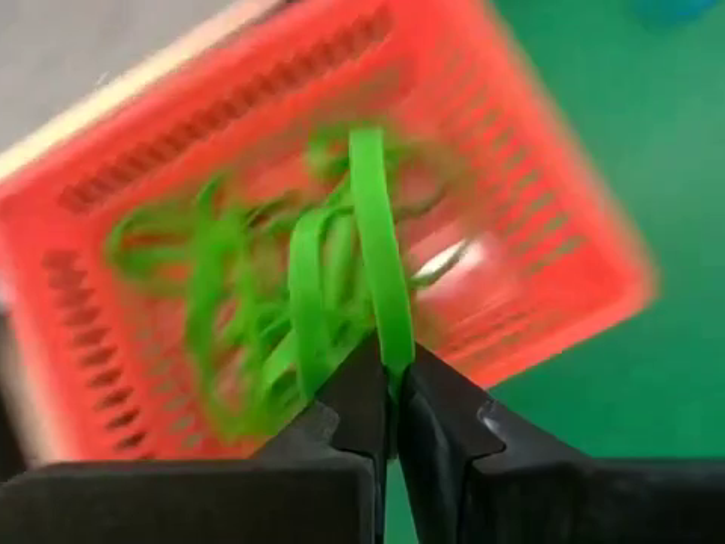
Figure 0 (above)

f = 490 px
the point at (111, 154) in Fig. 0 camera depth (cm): 14.7
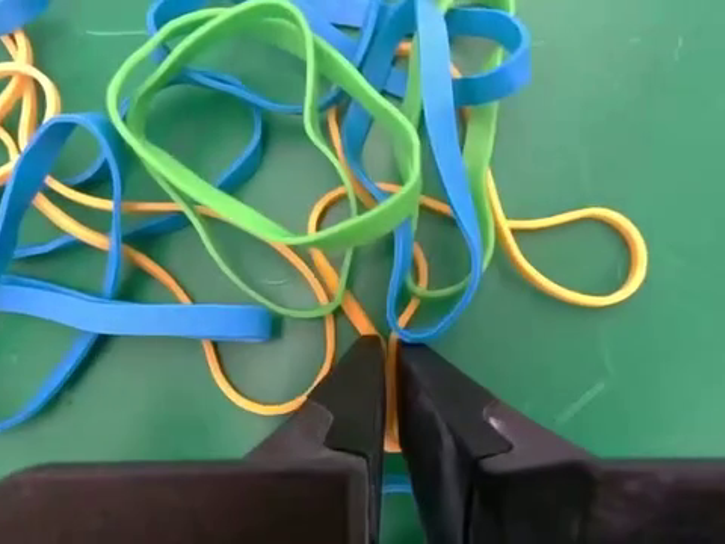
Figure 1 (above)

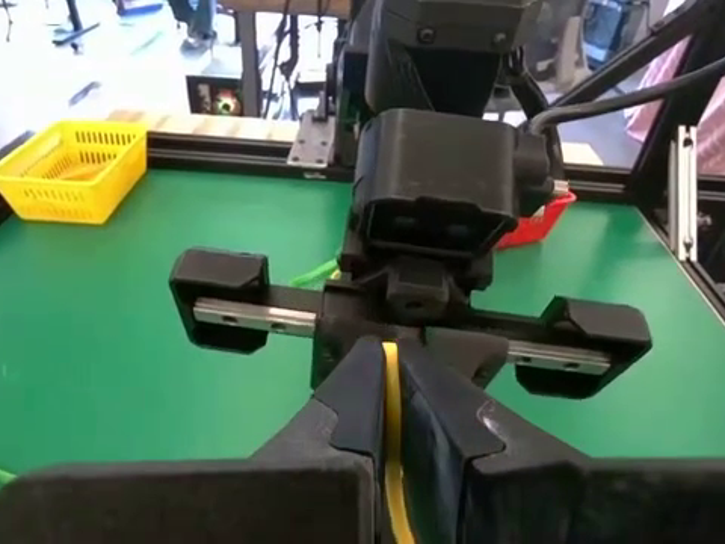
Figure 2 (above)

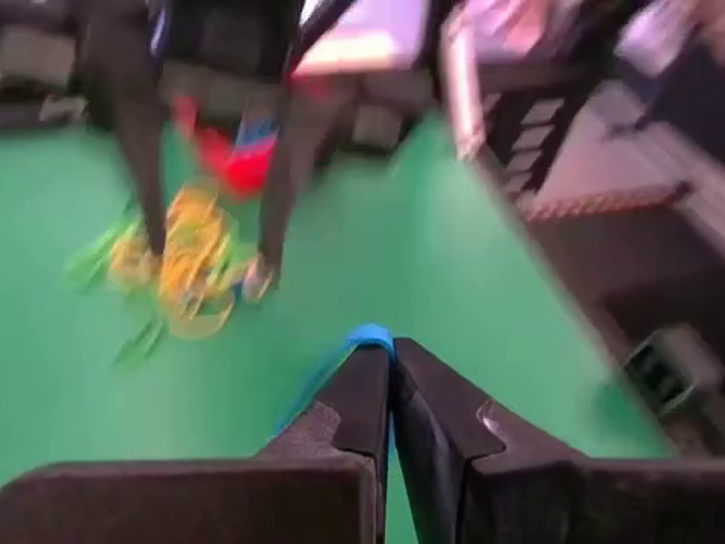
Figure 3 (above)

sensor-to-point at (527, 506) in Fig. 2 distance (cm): 4.4
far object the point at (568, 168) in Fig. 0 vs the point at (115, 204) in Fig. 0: point at (115, 204) in Fig. 0
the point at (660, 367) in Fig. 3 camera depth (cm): 34.2
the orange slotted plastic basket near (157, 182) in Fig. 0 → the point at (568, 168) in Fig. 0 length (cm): 12.7
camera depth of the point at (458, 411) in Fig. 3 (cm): 7.0
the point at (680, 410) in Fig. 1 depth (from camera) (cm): 10.5
